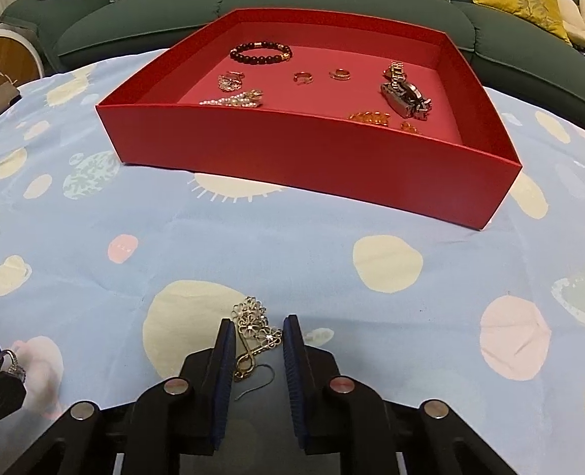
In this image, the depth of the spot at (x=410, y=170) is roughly 14.2 centimeters.
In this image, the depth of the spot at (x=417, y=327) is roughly 12.6 centimeters.
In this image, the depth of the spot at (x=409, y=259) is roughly 14.7 centimeters.
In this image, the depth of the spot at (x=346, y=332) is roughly 12.6 centimeters.
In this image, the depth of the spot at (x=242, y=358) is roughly 11.8 centimeters.
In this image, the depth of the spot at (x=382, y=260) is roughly 14.7 centimeters.
